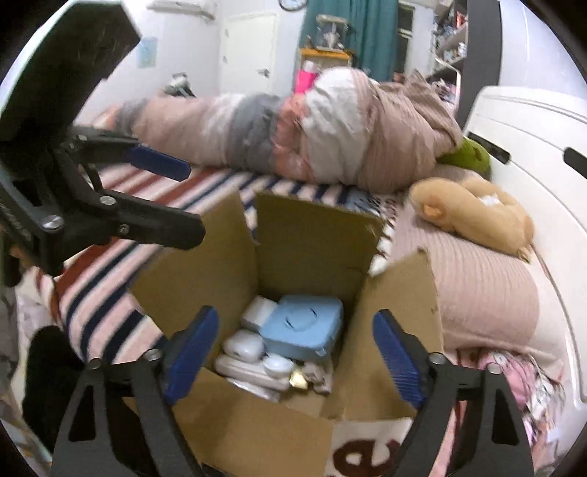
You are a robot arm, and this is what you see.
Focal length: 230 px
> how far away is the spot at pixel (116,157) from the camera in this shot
Maybe 4.7 inches.
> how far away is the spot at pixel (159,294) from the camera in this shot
Maybe 5.4 inches.
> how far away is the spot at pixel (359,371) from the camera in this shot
Maybe 5.7 inches.
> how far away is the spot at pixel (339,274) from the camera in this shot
Maybe 9.6 inches.
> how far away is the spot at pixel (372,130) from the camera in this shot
Maybe 18.4 inches.
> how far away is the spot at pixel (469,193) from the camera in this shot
Maybe 13.9 inches.
